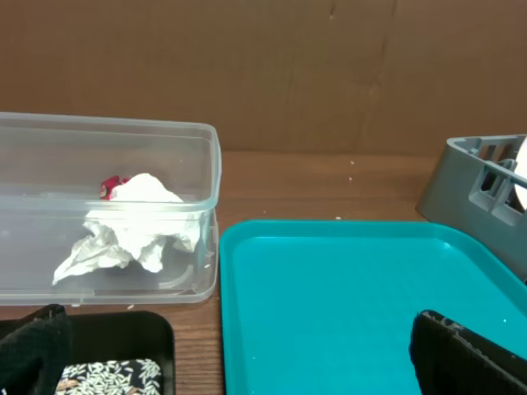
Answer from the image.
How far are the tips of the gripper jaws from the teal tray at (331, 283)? 275 mm
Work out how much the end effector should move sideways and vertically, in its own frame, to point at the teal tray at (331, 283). right 87 mm, down 157 mm
